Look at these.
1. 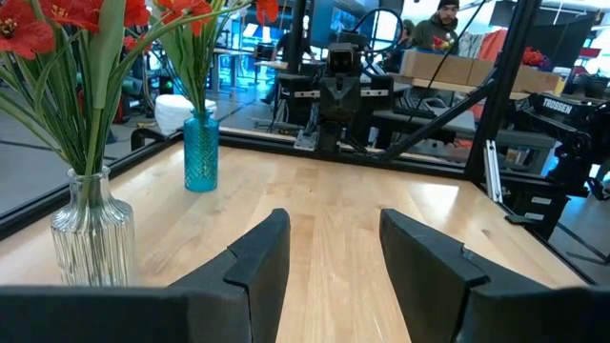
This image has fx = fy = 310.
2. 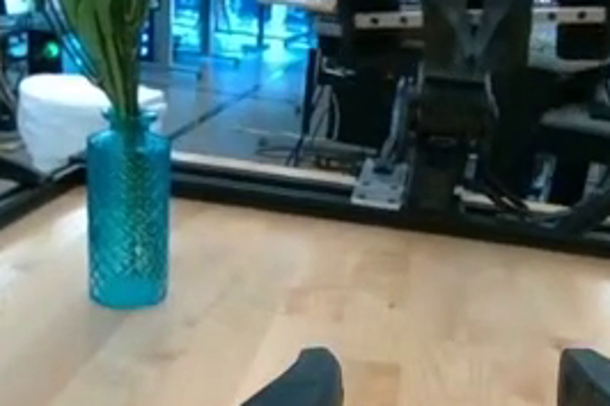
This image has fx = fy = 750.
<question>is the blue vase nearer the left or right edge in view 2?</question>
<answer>left</answer>
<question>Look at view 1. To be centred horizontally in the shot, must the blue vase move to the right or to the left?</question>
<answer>right</answer>
